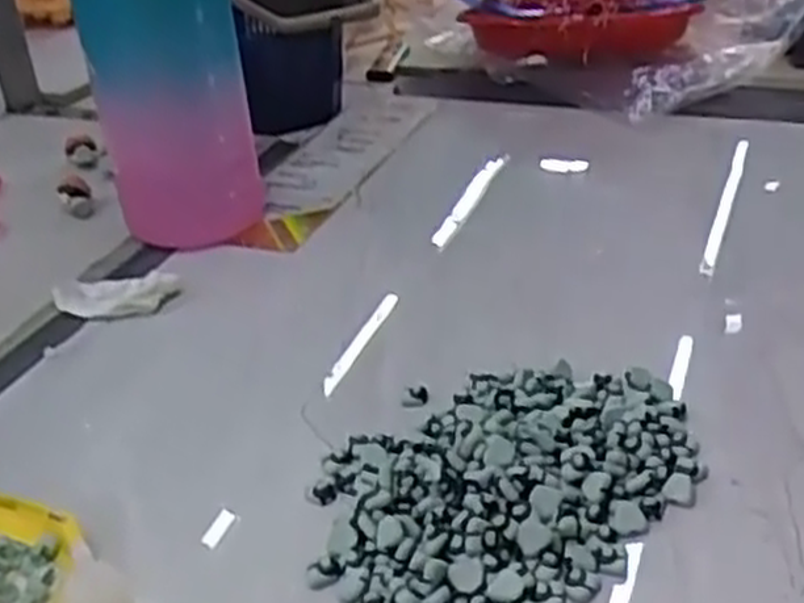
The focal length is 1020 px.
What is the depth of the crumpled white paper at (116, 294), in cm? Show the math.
Opposite edges: (54, 305), (181, 288)
Real size ≈ 6.5 cm
Size in pixels = √((181 - 54)² + (305 - 288)²) = 128 px
Distance from the camera = focal length × real size / size in pixels = 1020 × 6.5 / 128 = 51.8 cm
